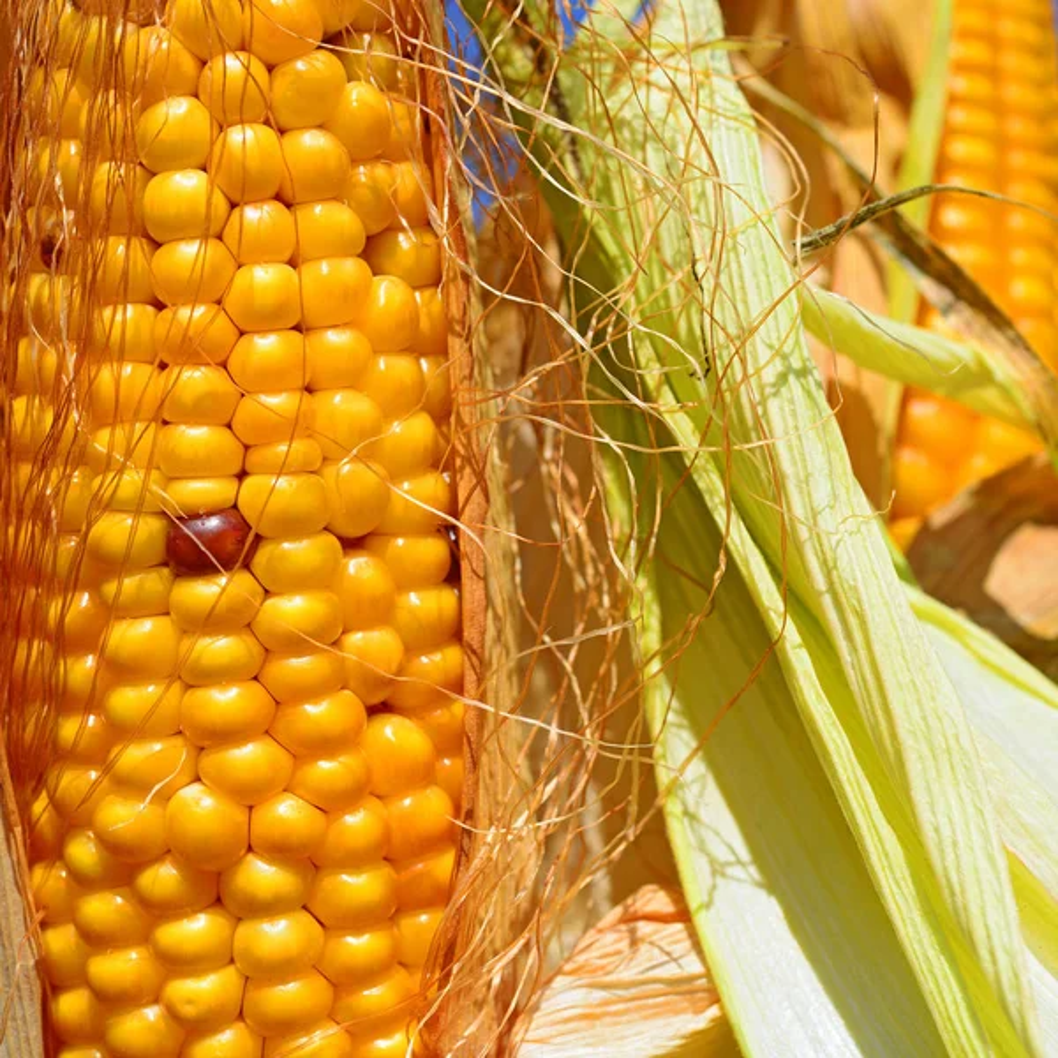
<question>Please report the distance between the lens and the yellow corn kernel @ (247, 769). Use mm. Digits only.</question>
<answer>172</answer>
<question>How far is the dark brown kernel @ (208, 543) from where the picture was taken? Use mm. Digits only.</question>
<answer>172</answer>
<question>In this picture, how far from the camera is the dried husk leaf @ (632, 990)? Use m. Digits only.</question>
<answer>0.196</answer>
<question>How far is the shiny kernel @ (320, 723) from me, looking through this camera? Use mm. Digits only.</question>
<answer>174</answer>
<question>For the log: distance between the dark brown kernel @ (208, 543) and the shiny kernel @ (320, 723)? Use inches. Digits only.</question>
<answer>0.8</answer>
